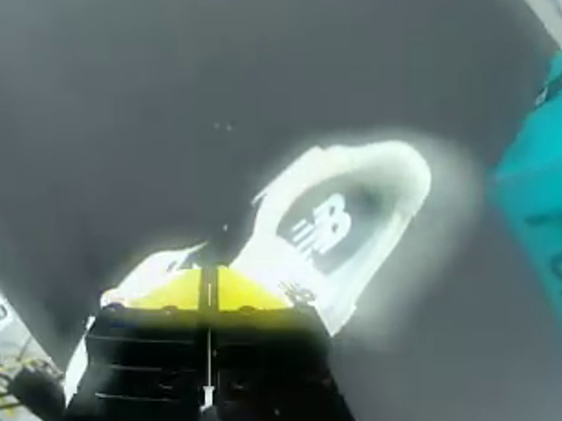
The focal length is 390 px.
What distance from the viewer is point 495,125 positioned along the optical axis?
15.03 inches

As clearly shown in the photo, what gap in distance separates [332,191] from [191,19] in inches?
7.84

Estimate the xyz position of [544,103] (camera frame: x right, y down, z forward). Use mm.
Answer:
(318, -102, 369)

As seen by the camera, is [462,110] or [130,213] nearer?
[130,213]

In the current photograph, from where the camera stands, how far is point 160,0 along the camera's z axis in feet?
1.00

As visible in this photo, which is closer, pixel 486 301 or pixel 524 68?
pixel 486 301

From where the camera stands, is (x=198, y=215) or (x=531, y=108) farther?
(x=531, y=108)

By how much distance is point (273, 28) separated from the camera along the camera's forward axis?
32.7 centimetres

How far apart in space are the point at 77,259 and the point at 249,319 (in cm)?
23.2

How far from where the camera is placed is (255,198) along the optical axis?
0.31 meters

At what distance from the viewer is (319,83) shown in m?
0.33

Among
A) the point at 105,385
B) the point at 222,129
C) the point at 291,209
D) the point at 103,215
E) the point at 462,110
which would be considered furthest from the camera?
the point at 462,110

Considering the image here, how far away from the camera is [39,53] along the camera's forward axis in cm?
27.3

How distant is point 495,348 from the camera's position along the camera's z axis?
0.36 m

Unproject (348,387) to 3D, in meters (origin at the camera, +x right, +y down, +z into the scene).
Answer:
(0.064, 0.159, 0.317)

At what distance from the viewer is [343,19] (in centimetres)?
34.6

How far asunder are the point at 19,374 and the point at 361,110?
3.257 ft

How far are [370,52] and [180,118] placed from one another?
0.20 m

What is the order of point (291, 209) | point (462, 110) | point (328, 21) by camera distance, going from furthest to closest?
point (462, 110) → point (328, 21) → point (291, 209)

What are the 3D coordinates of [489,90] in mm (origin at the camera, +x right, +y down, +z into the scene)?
(246, -121, 385)

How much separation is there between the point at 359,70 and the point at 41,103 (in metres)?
0.29

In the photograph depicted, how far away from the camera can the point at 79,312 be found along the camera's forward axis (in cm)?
26.8

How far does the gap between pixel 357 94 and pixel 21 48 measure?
1.039 ft
